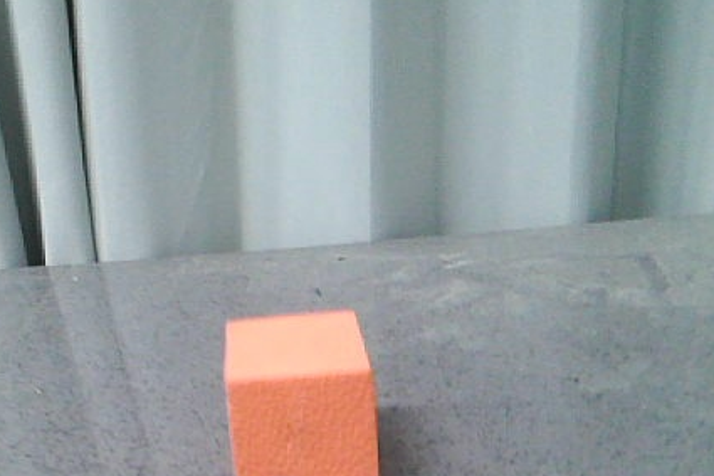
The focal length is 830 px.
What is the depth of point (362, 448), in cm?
33.3
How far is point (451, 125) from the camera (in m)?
0.658
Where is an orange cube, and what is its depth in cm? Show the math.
Location: (299, 382)
Endpoints: (229, 413), (375, 403)
Size in pixels = √((375 - 229)² + (413 - 403)²) = 146 px
Actual size ≈ 5.8 cm
Depth = focal length · actual size / size in pixels = 830 · 5.8 / 146 = 33.0 cm
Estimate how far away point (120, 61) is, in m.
0.633
